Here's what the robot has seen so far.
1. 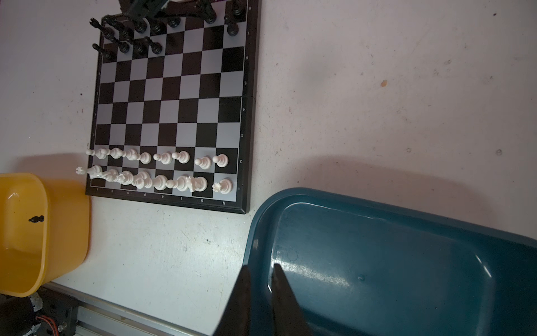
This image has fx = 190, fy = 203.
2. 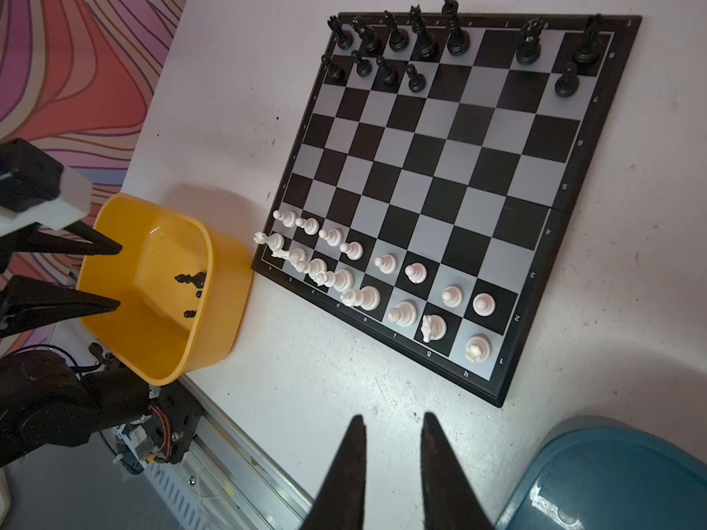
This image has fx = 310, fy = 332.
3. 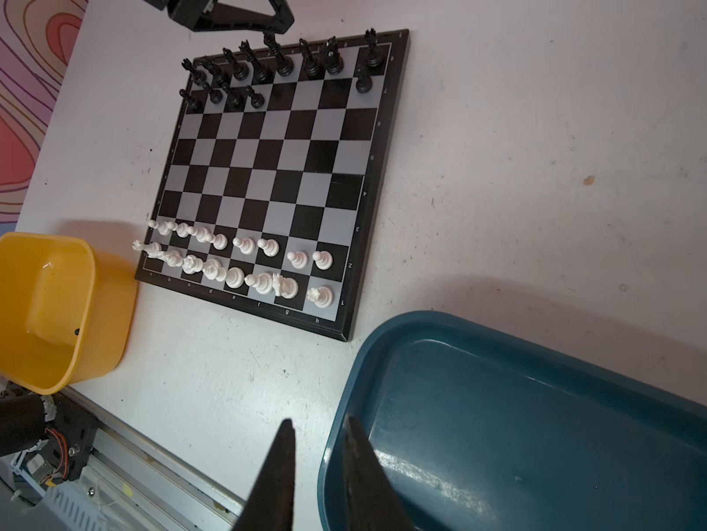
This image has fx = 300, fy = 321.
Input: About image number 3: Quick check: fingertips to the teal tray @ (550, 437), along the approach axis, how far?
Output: 7.0 cm
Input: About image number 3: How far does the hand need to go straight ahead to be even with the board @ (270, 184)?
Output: 25.7 cm
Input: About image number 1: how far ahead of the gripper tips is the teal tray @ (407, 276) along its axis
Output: 6.7 cm
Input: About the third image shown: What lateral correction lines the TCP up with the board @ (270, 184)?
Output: 4.5 cm to the left
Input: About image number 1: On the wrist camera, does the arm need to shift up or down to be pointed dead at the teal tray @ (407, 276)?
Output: down
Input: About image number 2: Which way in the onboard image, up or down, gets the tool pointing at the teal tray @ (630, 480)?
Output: down
